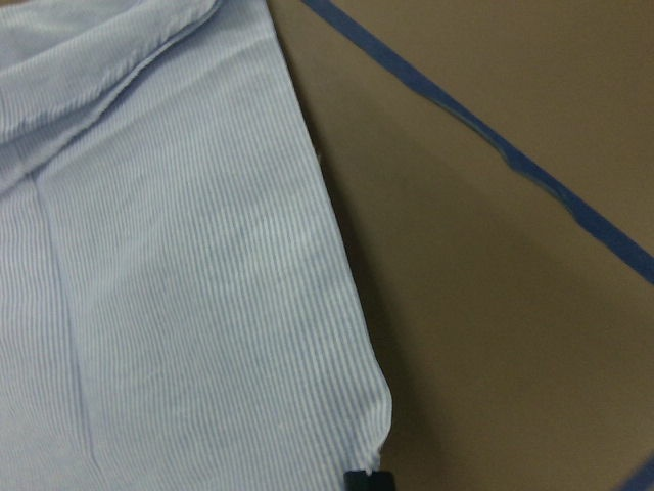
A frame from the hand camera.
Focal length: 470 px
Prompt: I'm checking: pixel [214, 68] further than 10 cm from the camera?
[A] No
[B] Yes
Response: B

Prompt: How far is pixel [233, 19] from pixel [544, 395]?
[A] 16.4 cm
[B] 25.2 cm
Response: B

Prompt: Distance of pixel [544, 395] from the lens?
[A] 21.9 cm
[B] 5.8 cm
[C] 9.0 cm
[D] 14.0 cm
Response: A

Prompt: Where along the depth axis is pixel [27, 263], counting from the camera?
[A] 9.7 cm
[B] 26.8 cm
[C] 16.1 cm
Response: B

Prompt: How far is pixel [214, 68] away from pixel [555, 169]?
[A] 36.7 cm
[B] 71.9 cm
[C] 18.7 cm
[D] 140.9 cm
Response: C

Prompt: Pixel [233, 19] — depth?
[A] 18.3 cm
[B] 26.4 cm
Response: B

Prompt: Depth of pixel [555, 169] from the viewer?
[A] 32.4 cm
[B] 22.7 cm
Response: B

